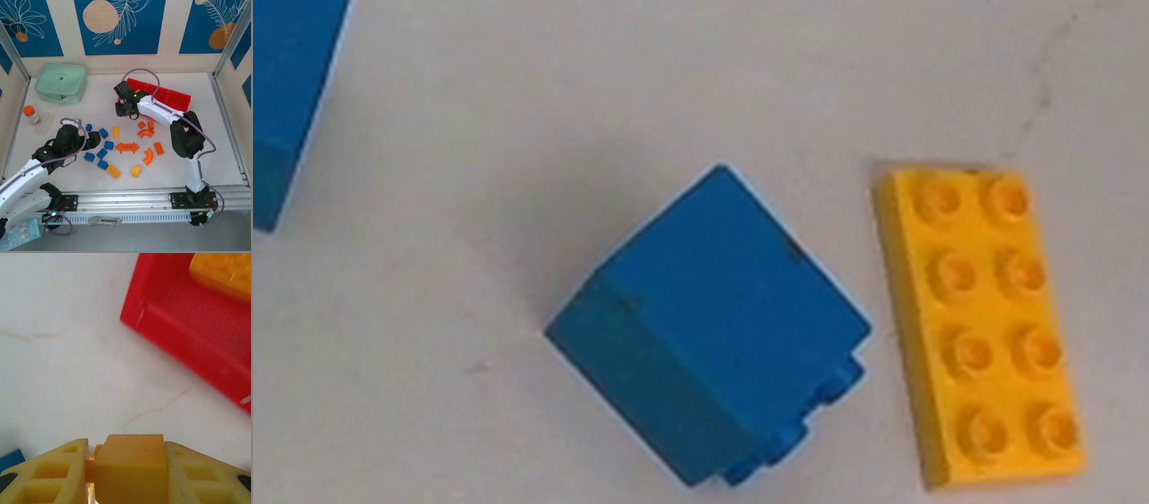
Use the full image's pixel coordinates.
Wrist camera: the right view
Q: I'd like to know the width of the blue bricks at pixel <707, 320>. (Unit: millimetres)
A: 42 millimetres.
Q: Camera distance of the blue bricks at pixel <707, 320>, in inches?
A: 9 inches.
